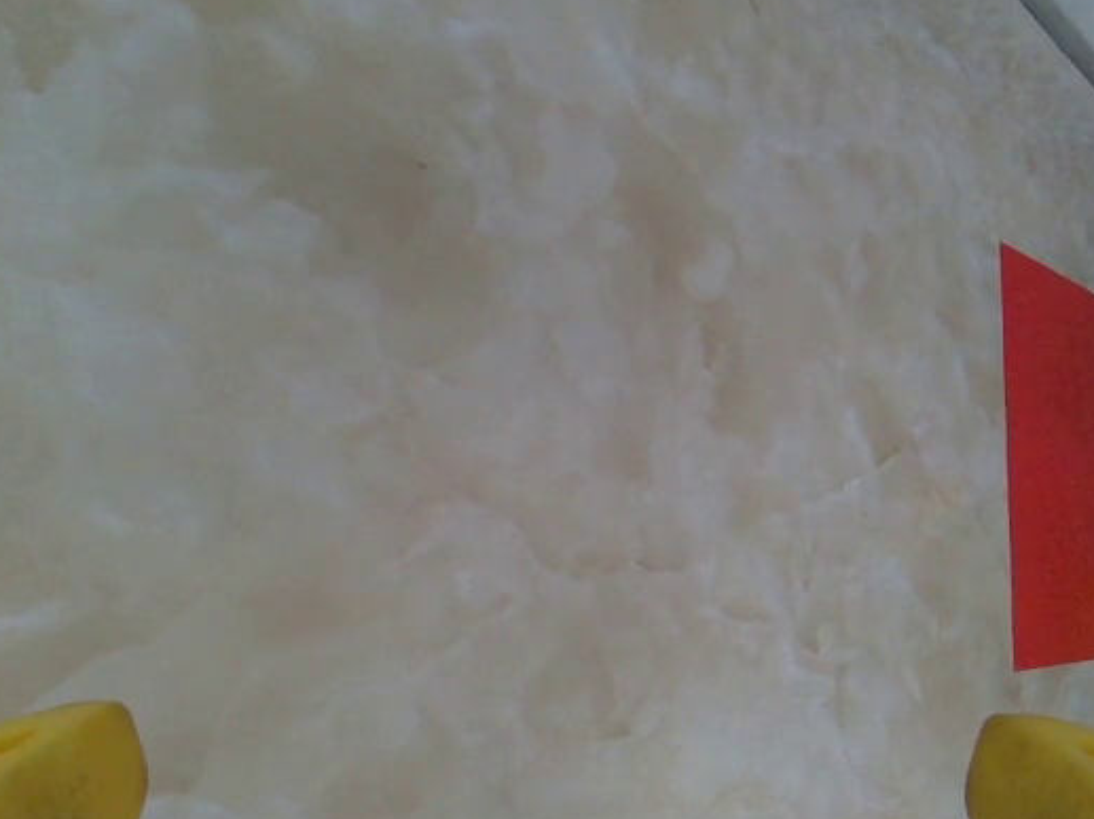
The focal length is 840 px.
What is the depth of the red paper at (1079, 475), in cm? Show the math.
Real size ~ 19.3 cm
Edge pixels: (1074, 284), (1085, 658)
Apparent size = sqrt((1085 - 1074)**2 + (658 - 284)**2) = 374 px
Distance from the camera = focal length * real size / apparent size = 840 * 19.3 / 374 = 43.3 cm
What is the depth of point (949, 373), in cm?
34.2
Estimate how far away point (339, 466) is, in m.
0.17
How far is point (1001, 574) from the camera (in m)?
0.36
